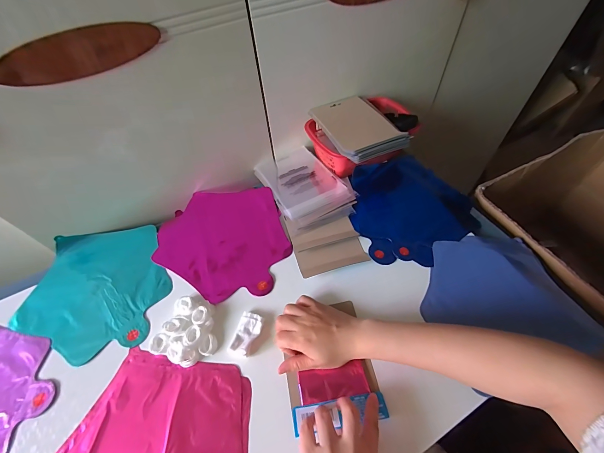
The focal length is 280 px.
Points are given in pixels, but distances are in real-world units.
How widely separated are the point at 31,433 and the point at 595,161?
131.3cm

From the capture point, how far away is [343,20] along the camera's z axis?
61.5 centimetres

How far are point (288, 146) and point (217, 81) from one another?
0.787 feet

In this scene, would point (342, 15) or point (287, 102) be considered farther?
point (287, 102)

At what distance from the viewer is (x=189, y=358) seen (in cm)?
38.4

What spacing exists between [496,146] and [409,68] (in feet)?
2.54

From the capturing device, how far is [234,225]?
52.6cm

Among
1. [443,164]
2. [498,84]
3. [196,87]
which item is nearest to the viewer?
[196,87]

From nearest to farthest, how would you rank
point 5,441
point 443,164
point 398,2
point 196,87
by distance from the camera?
point 5,441 → point 398,2 → point 196,87 → point 443,164

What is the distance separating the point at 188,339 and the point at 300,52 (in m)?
0.65

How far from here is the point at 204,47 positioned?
2.122 feet

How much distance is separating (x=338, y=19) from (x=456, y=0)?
237 millimetres

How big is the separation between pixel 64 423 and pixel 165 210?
379 mm

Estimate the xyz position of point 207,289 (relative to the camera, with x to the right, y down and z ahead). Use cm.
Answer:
(-15.2, 10.2, 45.0)

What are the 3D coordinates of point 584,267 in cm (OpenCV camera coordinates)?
(95.6, 13.9, 94.0)

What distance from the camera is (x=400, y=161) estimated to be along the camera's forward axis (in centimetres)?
62.2

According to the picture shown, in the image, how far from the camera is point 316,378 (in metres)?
0.36

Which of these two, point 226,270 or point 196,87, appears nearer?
point 226,270

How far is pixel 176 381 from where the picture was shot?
0.37 meters

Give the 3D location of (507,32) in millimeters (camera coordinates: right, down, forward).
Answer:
(696, -657, 943)

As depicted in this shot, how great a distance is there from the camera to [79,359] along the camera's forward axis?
399mm

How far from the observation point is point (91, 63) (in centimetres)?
34.9

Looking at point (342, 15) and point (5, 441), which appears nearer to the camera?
point (5, 441)
